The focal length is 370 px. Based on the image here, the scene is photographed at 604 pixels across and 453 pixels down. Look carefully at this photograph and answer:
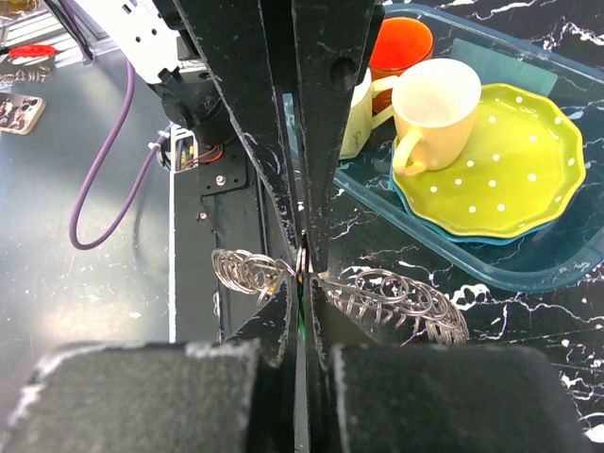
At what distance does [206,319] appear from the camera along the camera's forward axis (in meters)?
0.45

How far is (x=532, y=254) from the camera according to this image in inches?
15.51

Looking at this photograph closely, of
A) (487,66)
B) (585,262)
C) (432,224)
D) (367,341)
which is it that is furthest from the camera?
(487,66)

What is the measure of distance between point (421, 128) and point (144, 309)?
1.284 feet

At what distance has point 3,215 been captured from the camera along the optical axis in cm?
58.5

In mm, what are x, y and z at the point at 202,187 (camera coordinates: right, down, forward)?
(-143, -60, 513)

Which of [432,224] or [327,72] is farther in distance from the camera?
[432,224]

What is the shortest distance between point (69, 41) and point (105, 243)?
467mm

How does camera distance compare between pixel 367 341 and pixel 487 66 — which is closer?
pixel 367 341

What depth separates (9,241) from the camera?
563 mm

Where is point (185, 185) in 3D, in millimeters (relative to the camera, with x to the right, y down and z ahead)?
(-171, -64, 525)

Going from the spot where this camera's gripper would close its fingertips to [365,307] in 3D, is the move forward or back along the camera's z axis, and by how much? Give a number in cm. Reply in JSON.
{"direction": "forward", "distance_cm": 25.6}

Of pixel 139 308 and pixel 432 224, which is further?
pixel 139 308

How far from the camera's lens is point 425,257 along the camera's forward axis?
0.42 m

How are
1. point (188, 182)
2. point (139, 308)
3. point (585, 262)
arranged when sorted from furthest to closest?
1. point (188, 182)
2. point (139, 308)
3. point (585, 262)

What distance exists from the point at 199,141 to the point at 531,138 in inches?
16.46

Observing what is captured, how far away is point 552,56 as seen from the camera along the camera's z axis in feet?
1.26

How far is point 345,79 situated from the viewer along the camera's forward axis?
0.10 meters

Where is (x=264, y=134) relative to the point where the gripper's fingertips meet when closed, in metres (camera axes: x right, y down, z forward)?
(-0.011, -0.048, -0.037)

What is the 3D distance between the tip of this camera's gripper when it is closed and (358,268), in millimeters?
292

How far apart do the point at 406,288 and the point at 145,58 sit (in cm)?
36.9

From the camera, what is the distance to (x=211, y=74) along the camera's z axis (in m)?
0.10

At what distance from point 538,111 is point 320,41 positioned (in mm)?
419

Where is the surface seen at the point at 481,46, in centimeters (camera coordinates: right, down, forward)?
(20.3, -21.2, 42.1)

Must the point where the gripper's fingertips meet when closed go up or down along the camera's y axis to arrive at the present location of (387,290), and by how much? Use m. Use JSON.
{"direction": "down", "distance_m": 0.048}

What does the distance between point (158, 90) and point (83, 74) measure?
0.37 metres

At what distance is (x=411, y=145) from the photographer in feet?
1.14
